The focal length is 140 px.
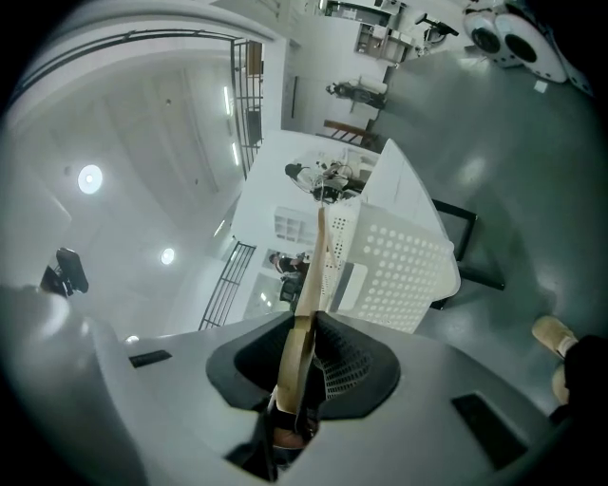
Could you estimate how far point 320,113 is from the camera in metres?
3.140

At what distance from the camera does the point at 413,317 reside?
0.214 m

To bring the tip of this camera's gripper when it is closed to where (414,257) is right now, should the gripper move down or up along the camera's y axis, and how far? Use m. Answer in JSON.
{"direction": "up", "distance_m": 0.031}

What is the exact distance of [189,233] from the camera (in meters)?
4.595

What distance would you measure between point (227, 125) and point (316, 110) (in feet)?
13.847

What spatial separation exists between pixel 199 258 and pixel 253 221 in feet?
8.934

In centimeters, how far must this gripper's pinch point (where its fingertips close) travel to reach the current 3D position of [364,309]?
15.4

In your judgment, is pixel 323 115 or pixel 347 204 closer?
pixel 347 204

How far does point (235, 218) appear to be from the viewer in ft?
13.172

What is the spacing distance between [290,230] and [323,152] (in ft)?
6.337

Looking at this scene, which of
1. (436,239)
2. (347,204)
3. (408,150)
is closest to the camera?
(436,239)

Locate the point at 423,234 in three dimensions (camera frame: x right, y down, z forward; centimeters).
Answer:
(17.9, -1.2, 18.1)

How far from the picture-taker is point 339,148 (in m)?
1.949

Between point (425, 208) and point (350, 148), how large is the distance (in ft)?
7.193

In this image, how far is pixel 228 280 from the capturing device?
433.7 centimetres

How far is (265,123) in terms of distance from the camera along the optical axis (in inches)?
114.38

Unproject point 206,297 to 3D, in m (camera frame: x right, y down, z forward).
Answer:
(-3.104, 1.741, 3.925)

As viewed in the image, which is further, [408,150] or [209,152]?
[209,152]

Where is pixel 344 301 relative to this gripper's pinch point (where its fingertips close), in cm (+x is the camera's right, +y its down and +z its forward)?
(6.6, 3.3, 9.4)

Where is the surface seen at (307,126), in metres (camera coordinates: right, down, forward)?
(0.090, -3.360, 3.502)

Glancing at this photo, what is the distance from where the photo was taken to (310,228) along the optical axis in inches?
130.08

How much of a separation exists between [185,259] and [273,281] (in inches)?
129.76

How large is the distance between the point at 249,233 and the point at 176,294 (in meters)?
3.346

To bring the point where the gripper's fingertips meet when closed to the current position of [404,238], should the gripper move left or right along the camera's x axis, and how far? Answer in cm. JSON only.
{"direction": "right", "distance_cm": 14.9}

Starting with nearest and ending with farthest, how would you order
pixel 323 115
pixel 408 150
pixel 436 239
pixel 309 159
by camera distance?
pixel 436 239, pixel 408 150, pixel 309 159, pixel 323 115

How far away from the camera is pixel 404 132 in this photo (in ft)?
5.336

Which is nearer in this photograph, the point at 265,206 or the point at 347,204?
the point at 347,204
